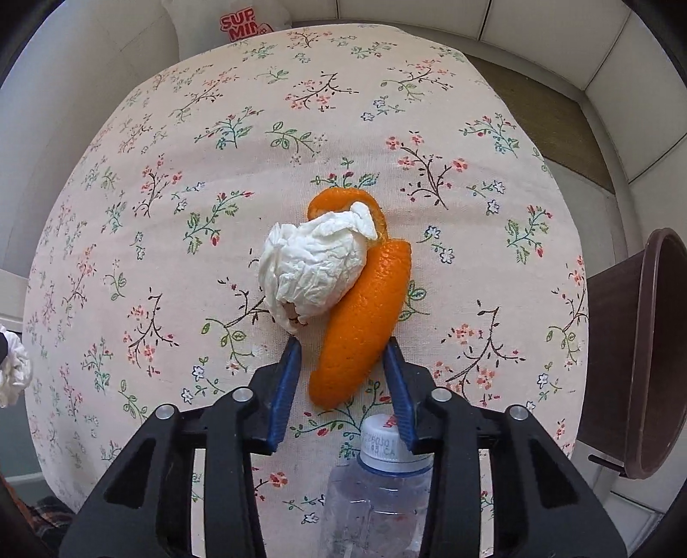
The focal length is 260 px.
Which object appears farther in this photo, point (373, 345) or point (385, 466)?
point (373, 345)

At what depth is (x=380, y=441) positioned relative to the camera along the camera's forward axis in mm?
86

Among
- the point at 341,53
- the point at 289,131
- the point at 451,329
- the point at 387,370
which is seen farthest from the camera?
the point at 341,53

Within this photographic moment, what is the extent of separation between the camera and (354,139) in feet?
0.517

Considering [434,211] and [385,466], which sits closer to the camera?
[385,466]

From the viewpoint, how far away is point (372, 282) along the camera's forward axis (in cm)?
11.2

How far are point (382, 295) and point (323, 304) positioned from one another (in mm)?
25

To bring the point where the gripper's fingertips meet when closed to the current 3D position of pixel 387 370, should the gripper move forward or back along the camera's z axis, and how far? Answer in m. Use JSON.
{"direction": "back", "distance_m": 0.023}

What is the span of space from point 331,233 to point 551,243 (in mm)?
148

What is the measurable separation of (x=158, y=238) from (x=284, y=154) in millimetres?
106

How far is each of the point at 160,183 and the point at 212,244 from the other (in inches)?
3.37

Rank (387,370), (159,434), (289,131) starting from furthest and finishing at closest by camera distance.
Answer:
(289,131), (387,370), (159,434)

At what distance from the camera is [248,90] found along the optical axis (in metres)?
0.179

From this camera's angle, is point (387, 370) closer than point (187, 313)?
Yes

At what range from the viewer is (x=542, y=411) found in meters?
0.114

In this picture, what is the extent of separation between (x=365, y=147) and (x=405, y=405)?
14.8 centimetres

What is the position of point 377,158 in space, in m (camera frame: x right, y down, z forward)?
(0.021, -0.076, 0.152)

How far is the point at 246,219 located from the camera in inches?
5.85

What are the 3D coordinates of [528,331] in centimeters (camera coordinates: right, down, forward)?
(10.8, 3.0, 12.6)

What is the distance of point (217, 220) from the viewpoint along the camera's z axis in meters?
0.150

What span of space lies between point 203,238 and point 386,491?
0.166m

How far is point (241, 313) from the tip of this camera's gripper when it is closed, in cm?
6.1

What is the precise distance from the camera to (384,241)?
120 mm

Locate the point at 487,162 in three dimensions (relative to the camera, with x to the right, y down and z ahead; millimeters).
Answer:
(98, -80, 149)

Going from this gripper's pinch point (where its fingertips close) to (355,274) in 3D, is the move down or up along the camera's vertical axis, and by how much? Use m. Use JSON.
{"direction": "up", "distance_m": 0.039}

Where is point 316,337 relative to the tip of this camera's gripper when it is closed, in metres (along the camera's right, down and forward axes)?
(-0.015, -0.007, 0.003)

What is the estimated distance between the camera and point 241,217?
149 millimetres
